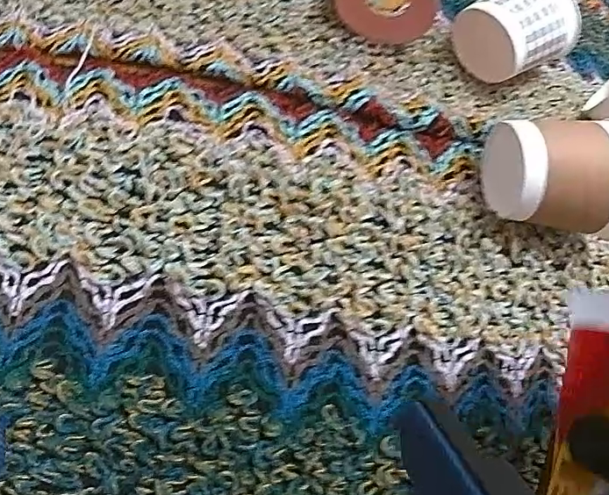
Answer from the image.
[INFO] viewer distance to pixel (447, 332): 25.6 cm
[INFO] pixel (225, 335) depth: 22.5 cm
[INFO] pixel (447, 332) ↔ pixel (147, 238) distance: 14.9 cm
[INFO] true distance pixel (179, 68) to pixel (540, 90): 26.1 cm
